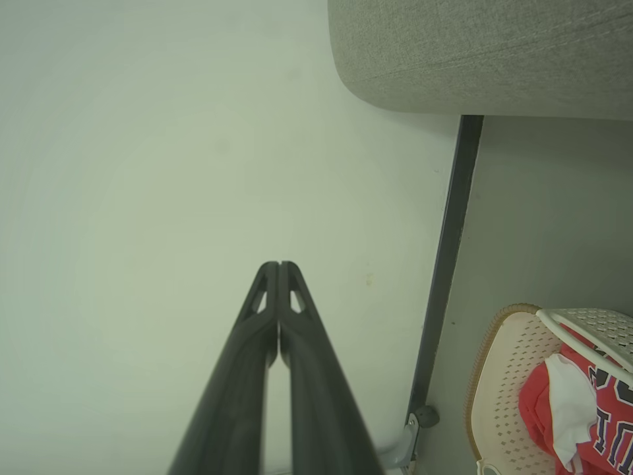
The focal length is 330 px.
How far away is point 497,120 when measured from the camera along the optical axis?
0.618m

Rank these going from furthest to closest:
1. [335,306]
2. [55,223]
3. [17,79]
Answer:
1. [335,306]
2. [55,223]
3. [17,79]

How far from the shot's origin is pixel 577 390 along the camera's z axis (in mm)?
430

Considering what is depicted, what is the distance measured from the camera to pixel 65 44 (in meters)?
0.462

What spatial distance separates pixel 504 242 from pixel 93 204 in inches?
29.45

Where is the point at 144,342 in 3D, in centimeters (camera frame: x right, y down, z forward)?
(-37.6, 22.9, 67.8)

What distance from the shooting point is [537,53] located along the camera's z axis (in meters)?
0.184

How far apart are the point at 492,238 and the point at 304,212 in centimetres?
36.7

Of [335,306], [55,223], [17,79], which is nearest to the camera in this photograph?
[17,79]

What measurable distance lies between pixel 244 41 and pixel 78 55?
0.249 metres

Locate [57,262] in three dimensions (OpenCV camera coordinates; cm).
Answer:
(-48.4, 4.6, 57.4)

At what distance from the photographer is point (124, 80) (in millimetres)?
499

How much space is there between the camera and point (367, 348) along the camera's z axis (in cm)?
82.3

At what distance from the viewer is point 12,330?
603 millimetres

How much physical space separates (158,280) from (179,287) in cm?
4.2

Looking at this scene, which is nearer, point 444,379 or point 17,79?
point 17,79

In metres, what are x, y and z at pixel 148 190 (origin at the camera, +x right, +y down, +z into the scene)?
(-0.299, -0.084, 0.570)

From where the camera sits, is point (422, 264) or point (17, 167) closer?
point (17, 167)

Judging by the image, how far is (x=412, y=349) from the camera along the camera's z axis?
0.851 meters

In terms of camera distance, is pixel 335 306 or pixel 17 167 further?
pixel 335 306

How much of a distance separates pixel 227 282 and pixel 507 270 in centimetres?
54.4

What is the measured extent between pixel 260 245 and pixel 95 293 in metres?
0.340

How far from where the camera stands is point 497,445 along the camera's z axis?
511mm
